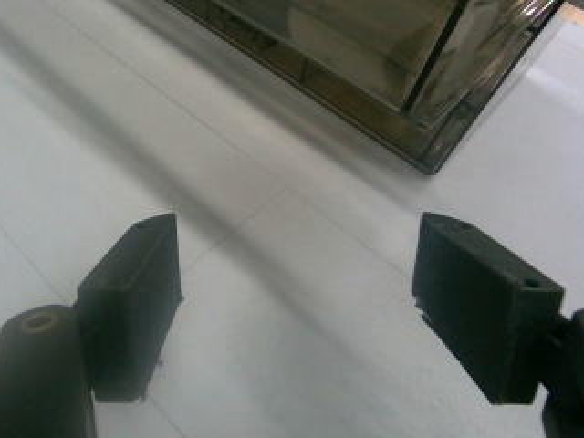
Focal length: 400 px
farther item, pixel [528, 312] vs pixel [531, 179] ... Pixel [531, 179]
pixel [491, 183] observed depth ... 19.7 centimetres
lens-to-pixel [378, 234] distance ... 16.6 centimetres
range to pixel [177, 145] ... 17.2 centimetres
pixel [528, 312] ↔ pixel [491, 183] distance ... 14.5 centimetres
